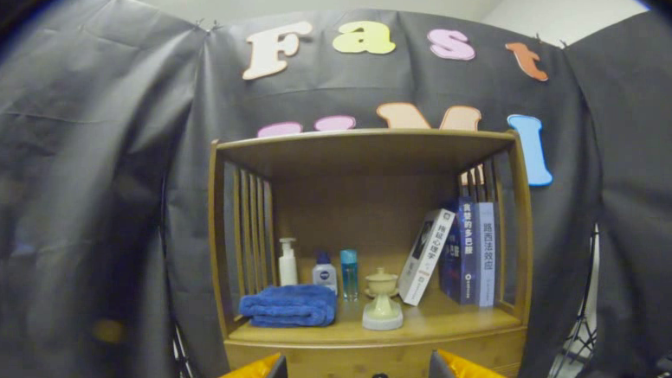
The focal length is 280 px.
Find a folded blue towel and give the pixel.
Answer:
(288, 306)

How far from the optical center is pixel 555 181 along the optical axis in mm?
816

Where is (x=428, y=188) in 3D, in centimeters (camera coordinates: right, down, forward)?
(26.2, -1.0, 78.7)

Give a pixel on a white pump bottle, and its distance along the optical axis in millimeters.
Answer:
(287, 262), 683 millimeters

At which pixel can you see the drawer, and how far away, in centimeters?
(373,369), 35.6 centimeters

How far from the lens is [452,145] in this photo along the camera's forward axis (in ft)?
1.675

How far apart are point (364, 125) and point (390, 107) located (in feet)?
0.388

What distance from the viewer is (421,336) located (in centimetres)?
37.7

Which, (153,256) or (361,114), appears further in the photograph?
(361,114)

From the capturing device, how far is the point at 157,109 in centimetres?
77.2

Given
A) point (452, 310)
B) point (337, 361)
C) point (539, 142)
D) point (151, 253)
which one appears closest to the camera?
point (337, 361)

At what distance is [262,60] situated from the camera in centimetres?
98.5

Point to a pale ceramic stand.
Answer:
(383, 300)

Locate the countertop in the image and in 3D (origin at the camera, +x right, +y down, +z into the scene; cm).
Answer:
(445,320), at (20.1, 26.9, 43.8)

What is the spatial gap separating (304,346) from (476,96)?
103.4 cm

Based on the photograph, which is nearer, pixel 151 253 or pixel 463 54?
pixel 151 253

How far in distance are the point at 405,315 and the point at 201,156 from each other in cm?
80.1

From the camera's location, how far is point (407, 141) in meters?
0.497

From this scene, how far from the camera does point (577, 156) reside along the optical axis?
81.7cm

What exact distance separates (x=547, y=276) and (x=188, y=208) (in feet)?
4.075

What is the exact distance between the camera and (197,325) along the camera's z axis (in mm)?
716

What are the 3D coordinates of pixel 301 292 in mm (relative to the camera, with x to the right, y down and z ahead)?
(-69, 224, 505)

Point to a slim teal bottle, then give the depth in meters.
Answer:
[349,273], 0.658 meters
